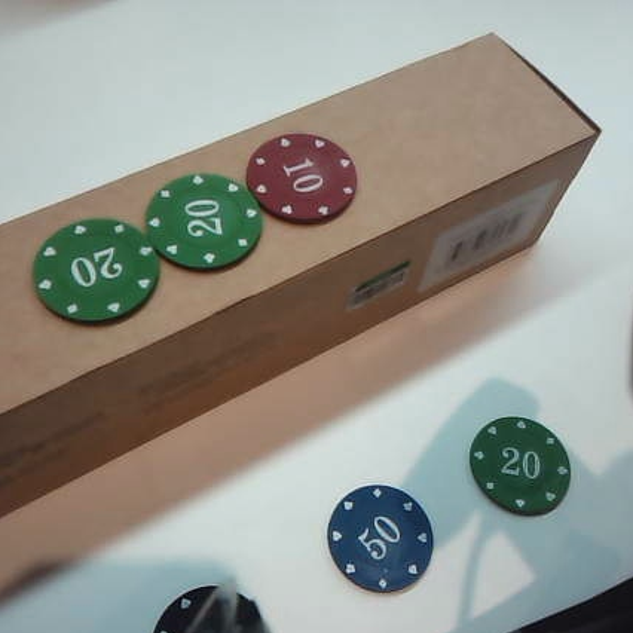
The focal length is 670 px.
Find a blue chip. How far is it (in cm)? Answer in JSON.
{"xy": [378, 531], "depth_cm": 25.0}
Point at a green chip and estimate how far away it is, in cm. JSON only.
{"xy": [97, 266], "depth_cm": 21.5}
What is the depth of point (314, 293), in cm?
23.7
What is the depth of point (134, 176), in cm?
23.6
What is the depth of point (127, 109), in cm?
33.8
